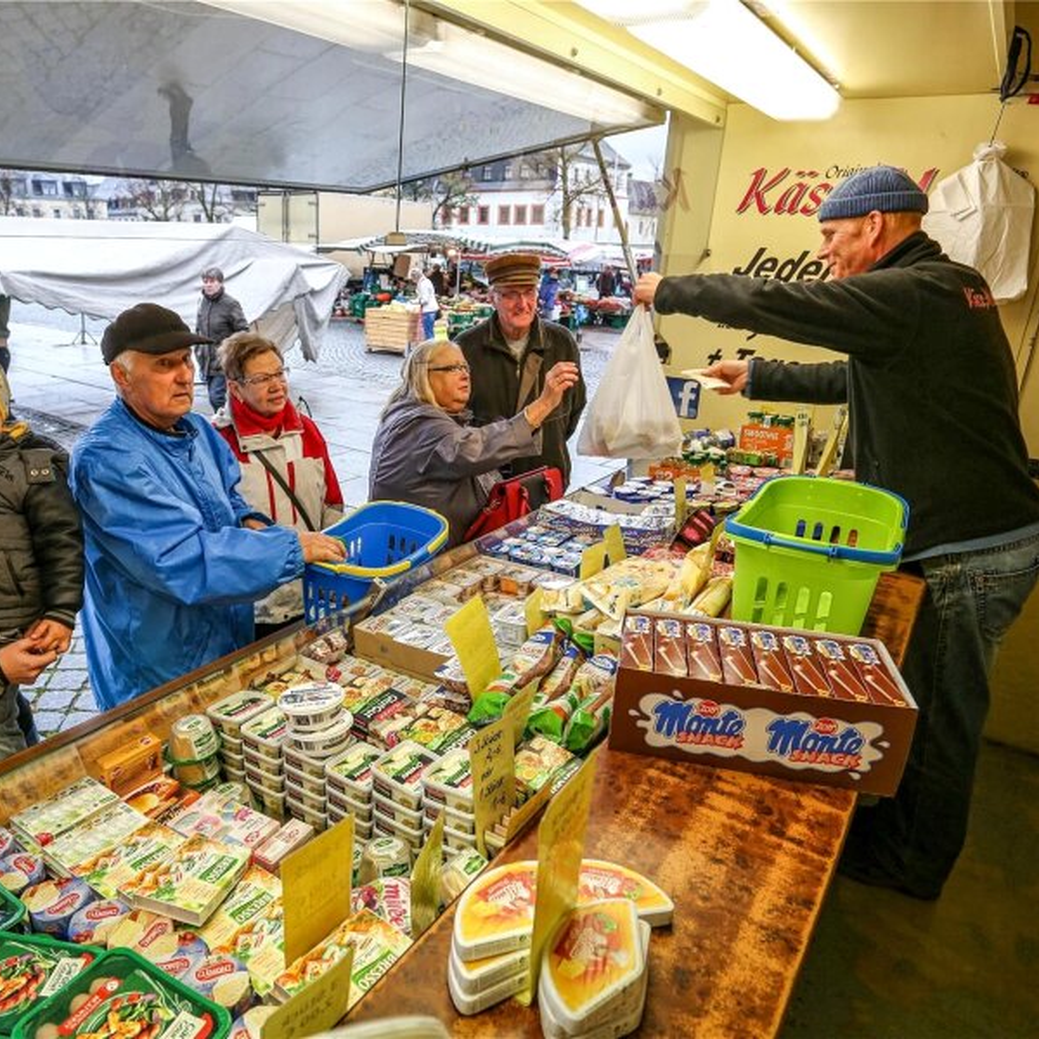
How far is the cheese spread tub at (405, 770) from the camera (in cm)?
153.0
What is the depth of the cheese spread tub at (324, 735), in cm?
163.6
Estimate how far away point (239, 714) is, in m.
1.754
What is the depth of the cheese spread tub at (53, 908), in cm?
125.2
